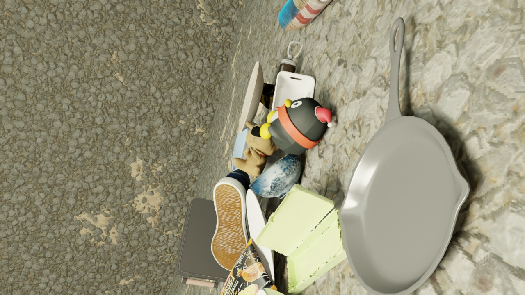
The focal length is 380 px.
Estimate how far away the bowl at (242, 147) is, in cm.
106.0
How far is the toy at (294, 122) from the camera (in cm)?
67.7
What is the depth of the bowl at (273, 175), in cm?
73.8
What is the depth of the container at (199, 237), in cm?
109.9
